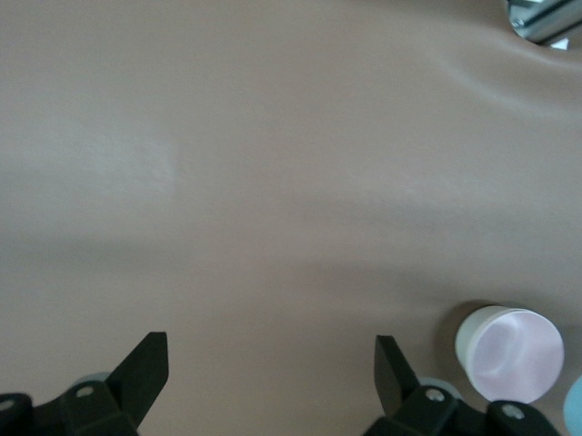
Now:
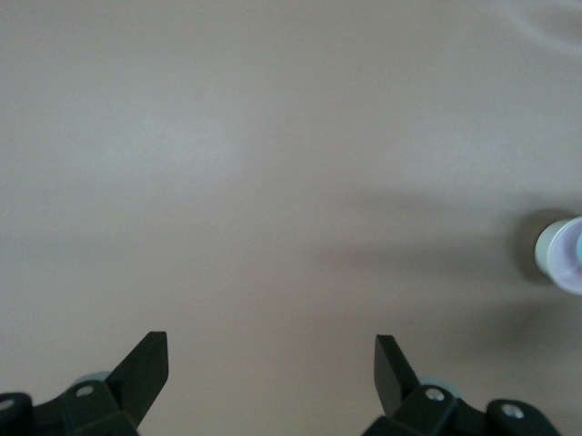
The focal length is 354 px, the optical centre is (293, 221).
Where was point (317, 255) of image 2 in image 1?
[174, 337]
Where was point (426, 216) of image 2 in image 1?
[321, 291]
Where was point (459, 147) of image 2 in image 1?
[368, 205]
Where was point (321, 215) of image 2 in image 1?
[181, 284]
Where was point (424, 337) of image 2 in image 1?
out of view
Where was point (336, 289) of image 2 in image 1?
[199, 382]
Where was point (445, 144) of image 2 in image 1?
[349, 200]
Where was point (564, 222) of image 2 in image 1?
[491, 310]
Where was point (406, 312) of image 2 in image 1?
[292, 416]
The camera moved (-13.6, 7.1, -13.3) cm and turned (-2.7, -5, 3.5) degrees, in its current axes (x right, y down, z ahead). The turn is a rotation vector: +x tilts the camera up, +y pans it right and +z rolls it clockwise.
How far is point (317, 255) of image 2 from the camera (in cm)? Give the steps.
Match in image 1: (174, 337)
Lens distortion: small
Corrected for the turn = (174, 337) rotated by (2.7, 5, -3.5) degrees = (215, 322)
Shift in x = 215 − 317 = -102 px
Pixels from centre = 215 − 293 = -78 px
Depth = (focal length × move right − pixels from centre × move ahead) / shift = (354 × (-13.6) − (-78) × (-13.3)) / (-102) = (-4814.4 − 1037.4) / (-102) = -5851.8 / (-102) = 57.4 cm
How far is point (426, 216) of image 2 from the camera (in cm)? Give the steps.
Match in image 1: (321, 291)
Lens distortion: small
Corrected for the turn = (321, 291) rotated by (2.7, 5, -3.5) degrees = (356, 272)
Shift in x = 356 − 426 = -70 px
Pixels from centre = 356 − 293 = 63 px
Depth = (focal length × move right − pixels from centre × move ahead) / shift = (354 × (-13.6) − 63 × (-13.3)) / (-70) = (-4814.4 − (-837.9)) / (-70) = -3976.5 / (-70) = 56.8 cm
